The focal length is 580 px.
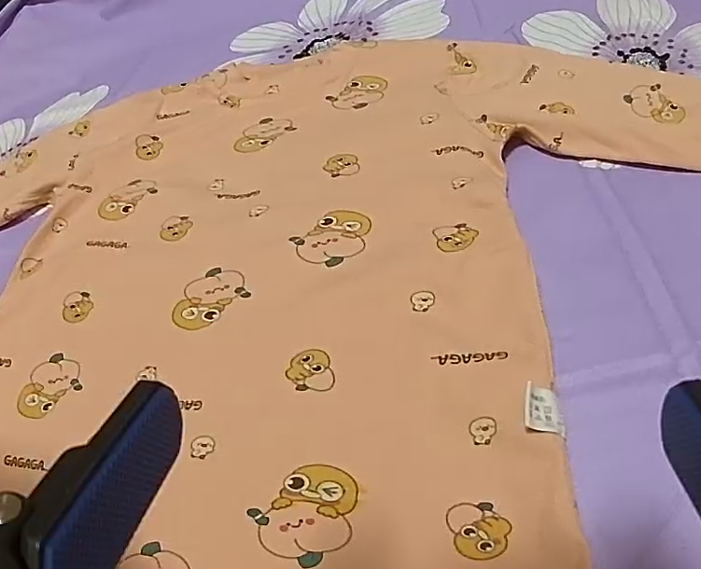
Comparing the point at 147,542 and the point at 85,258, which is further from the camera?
the point at 85,258

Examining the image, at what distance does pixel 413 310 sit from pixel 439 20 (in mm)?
334

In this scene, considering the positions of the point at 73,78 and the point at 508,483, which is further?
the point at 73,78

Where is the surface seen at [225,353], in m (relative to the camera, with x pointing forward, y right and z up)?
(0.296, -0.066, -0.037)

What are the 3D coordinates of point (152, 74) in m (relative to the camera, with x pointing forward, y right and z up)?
(0.549, -0.214, 0.213)

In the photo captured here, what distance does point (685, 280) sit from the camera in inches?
10.30

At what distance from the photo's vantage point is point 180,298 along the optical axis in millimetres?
330

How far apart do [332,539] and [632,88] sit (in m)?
0.364

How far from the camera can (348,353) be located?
281 mm

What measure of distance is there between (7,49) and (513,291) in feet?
2.321

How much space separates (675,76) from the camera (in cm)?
37.1

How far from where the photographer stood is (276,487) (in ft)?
0.793

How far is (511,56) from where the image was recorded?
410mm

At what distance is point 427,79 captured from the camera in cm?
42.2

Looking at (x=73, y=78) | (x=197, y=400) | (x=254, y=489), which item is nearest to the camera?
(x=254, y=489)

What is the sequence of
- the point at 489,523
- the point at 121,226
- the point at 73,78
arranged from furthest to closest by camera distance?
1. the point at 73,78
2. the point at 121,226
3. the point at 489,523

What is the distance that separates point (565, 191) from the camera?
0.320m

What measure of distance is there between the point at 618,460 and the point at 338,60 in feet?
1.257

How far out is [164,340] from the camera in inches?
12.25

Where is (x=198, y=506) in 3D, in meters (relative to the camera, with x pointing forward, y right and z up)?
(0.241, -0.071, -0.102)

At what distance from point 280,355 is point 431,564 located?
129 mm

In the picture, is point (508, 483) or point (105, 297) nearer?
point (508, 483)

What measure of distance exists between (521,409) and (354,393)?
0.252 feet
